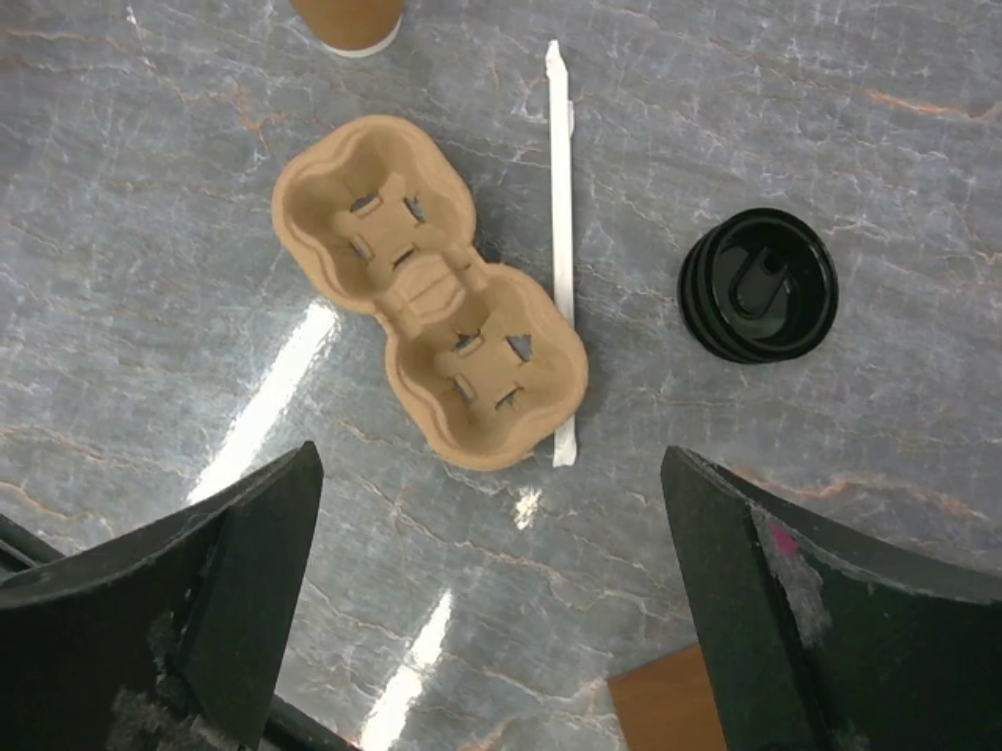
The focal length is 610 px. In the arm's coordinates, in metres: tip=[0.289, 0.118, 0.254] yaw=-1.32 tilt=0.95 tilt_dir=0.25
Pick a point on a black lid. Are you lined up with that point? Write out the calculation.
Black lid: at (756, 282)
Where the gripper would land, going straight down: (490, 444)
Error right in the picture ≈ 0.161 m
Error up in the picture ≈ 0.096 m
Picture right, in the arm's axes = (cos(yaw), sin(yaw)) = (cos(-1.32), sin(-1.32)) = (0.248, -0.969)
Picture up, in the arm's axes = (-sin(yaw), cos(yaw)) = (0.969, 0.248)
Move = error right · picture right + error up · picture up = 0.161 · (0.248, -0.969) + 0.096 · (0.969, 0.248) = (0.133, -0.132) m
Target = tip + move = (0.289, 0.118) + (0.133, -0.132) = (0.422, -0.014) m
Length of the move = √(0.133² + (-0.132)²) = 0.187 m
Lined up (within 0.02 m)? 0.187 ≥ 0.02, so no
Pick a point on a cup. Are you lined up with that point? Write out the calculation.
Cup: at (353, 27)
Where the gripper would land, going straight down: (490, 444)
Error right in the picture ≈ -0.079 m
Error up in the picture ≈ 0.243 m
Picture right, in the arm's axes = (cos(yaw), sin(yaw)) = (cos(-1.32), sin(-1.32)) = (0.248, -0.969)
Picture up, in the arm's axes = (-sin(yaw), cos(yaw)) = (0.969, 0.248)
Move = error right · picture right + error up · picture up = -0.079 · (0.248, -0.969) + 0.243 · (0.969, 0.248) = (0.216, 0.137) m
Target = tip + move = (0.289, 0.118) + (0.216, 0.137) = (0.505, 0.255) m
Length of the move = √(0.216² + 0.137²) = 0.256 m
Lined up (within 0.02 m)? 0.256 ≥ 0.02, so no
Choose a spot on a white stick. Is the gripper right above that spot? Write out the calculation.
White stick: at (561, 108)
Where the gripper would land, going straight down: (490, 444)
Error right in the picture ≈ 0.047 m
Error up in the picture ≈ 0.216 m
Picture right, in the arm's axes = (cos(yaw), sin(yaw)) = (cos(-1.32), sin(-1.32)) = (0.248, -0.969)
Picture up, in the arm's axes = (-sin(yaw), cos(yaw)) = (0.969, 0.248)
Move = error right · picture right + error up · picture up = 0.047 · (0.248, -0.969) + 0.216 · (0.969, 0.248) = (0.221, 0.008) m
Target = tip + move = (0.289, 0.118) + (0.221, 0.008) = (0.510, 0.126) m
Length of the move = √(0.221² + 0.008²) = 0.221 m
Lined up (within 0.02 m)? 0.221 ≥ 0.02, so no
